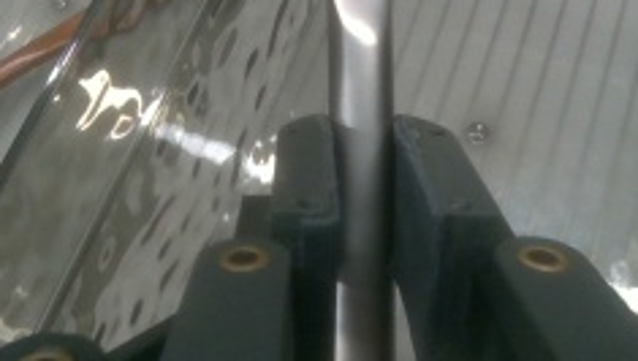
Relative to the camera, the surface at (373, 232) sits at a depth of 9.6 cm.
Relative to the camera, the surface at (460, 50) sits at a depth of 21.7 cm.
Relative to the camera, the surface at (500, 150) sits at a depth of 20.7 cm.
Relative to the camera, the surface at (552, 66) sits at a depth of 21.2 cm.
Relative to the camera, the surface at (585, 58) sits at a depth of 21.1 cm.
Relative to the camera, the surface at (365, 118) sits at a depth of 9.7 cm.
